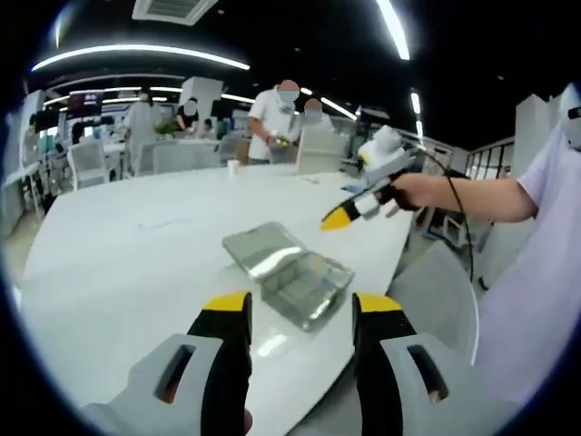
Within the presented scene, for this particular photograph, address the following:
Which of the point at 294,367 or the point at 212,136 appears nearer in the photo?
the point at 294,367

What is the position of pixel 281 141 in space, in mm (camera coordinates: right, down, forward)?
(-142, -600, 1588)

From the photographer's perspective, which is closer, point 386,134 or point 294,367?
point 294,367

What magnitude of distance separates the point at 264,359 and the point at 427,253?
40.3 cm

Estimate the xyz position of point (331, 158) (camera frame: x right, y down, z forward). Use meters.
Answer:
(0.297, -0.467, 1.663)

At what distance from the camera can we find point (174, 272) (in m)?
0.33

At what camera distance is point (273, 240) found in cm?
43.5

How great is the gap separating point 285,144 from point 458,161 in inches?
216.57

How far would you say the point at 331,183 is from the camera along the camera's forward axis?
1347mm

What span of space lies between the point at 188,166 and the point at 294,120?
3.779 feet

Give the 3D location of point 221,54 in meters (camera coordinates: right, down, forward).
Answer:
(-1.629, -3.342, 2.854)

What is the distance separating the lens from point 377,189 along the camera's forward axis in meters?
0.29

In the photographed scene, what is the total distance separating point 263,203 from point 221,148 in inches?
95.12

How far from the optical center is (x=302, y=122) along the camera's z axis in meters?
1.83

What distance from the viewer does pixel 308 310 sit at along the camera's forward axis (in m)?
0.31

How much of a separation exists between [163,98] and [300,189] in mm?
5978

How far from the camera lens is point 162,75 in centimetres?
334.2

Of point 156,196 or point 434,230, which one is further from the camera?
point 434,230

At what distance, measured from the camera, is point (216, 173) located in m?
1.09

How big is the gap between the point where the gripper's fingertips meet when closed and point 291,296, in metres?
0.26

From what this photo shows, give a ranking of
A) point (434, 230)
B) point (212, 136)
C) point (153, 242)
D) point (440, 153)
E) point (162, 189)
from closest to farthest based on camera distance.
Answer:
point (153, 242), point (162, 189), point (434, 230), point (212, 136), point (440, 153)

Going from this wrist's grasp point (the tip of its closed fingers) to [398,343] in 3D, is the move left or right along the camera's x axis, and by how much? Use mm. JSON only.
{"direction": "right", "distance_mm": 40}

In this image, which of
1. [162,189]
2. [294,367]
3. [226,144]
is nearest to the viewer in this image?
[294,367]

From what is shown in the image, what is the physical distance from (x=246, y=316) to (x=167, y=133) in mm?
3433

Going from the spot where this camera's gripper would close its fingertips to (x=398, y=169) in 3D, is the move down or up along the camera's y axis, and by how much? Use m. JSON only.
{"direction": "up", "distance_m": 0.119}

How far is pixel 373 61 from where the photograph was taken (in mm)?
2582

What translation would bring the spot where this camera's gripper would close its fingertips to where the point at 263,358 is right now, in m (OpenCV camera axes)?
(-0.048, 0.165, 0.094)
